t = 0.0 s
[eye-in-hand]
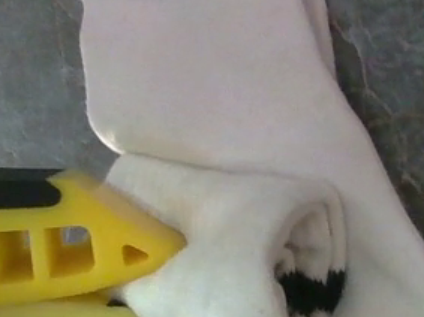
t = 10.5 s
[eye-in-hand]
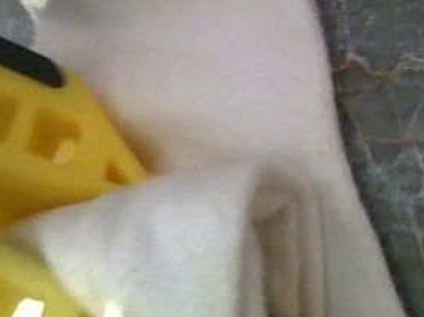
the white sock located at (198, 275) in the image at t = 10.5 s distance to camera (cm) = 8.5
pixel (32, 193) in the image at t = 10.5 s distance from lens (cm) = 11.0
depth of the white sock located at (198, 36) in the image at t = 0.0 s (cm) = 14.5
